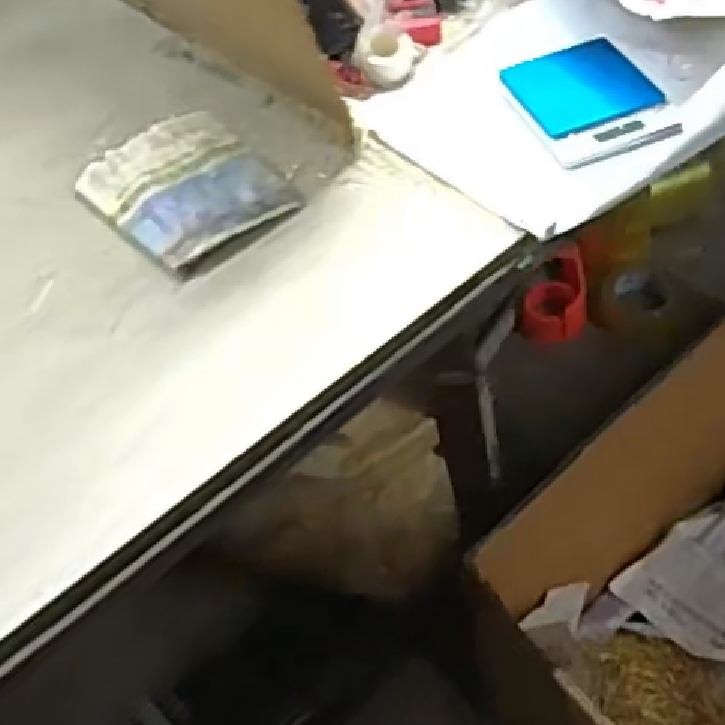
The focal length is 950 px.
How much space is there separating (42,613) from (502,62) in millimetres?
501

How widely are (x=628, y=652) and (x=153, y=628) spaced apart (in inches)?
18.81

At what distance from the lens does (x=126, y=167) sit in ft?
2.349

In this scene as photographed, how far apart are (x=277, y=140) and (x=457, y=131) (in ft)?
0.446

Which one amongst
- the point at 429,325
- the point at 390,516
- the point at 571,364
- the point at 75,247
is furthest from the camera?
the point at 571,364

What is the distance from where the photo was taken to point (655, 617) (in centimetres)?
106.2

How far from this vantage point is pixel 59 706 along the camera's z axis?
0.933m

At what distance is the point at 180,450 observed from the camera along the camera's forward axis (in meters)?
0.601

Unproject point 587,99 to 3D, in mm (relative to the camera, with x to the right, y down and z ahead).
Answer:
(173, -203, 696)

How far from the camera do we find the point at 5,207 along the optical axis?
2.422ft

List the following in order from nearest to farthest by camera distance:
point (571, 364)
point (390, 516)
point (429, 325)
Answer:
point (429, 325), point (390, 516), point (571, 364)

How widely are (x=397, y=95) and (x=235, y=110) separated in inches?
5.01

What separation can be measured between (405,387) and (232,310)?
21.2 cm

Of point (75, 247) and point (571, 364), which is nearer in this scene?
point (75, 247)

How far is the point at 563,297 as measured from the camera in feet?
4.036

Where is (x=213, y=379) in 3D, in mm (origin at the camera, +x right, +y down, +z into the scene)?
(-86, 7, 626)

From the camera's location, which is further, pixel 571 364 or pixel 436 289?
pixel 571 364

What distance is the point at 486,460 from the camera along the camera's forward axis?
1.001 meters

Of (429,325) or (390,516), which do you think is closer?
(429,325)

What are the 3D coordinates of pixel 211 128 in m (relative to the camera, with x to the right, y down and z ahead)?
(-0.109, -0.179, 0.735)

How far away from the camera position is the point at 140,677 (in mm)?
1022

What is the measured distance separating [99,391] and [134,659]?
0.458 m

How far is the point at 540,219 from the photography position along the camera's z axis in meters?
0.632
